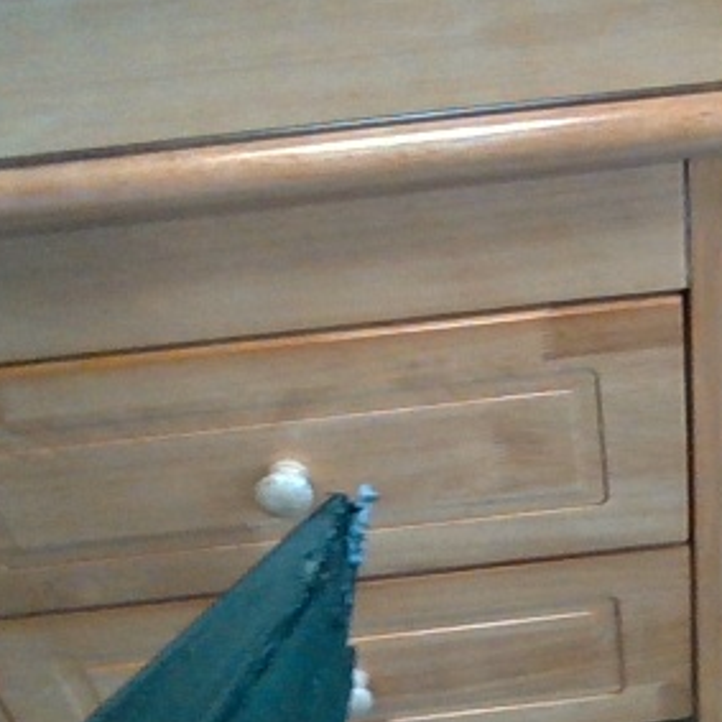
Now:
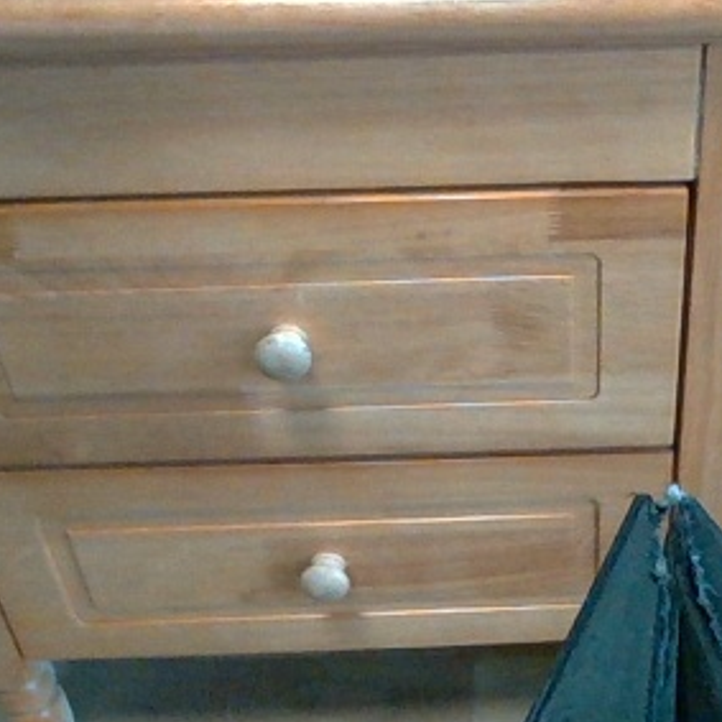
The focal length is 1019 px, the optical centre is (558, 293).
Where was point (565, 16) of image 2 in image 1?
[540, 147]
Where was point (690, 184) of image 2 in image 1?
[683, 293]
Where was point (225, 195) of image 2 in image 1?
[211, 342]
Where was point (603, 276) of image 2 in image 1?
[602, 388]
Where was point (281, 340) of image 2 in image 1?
[280, 480]
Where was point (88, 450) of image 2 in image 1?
[97, 592]
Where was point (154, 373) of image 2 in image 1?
[156, 516]
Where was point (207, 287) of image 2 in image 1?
[202, 431]
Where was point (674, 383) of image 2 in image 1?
[685, 482]
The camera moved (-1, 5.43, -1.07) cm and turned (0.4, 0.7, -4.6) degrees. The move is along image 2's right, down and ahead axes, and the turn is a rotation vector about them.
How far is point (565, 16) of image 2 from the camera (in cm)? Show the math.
Same point in image 1: (540, 147)
Lens distortion: small
Without the rotation = (540, 147) rotated by (-0.4, -0.7, 4.6) degrees = (539, 153)
Disparity in y = 153 − 16 = 137 px
Pixels from centre = 153 − 293 = -140 px
Depth = (focal length × move down − pixels from centre × move ahead) ÷ disparity = (1019 × 5.43 − (-140) × (-1.07)) ÷ 137 = (5533.17 − 149.8) ÷ 137 = 5383.37 ÷ 137 = 39.3 cm
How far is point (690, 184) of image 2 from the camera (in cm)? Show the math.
Same point in image 1: (683, 293)
Lens distortion: small
Without the rotation = (683, 293) rotated by (-0.4, -0.7, 4.6) degrees = (670, 310)
Disparity in y = 310 − 184 = 126 px
Pixels from centre = 310 − 293 = 17 px
Depth = (focal length × move down − pixels from centre × move ahead) ÷ disparity = (1019 × 5.43 − 17 × (-1.07)) ÷ 126 = (5533.17 − (-18.19)) ÷ 126 = 5551.36 ÷ 126 = 44.1 cm
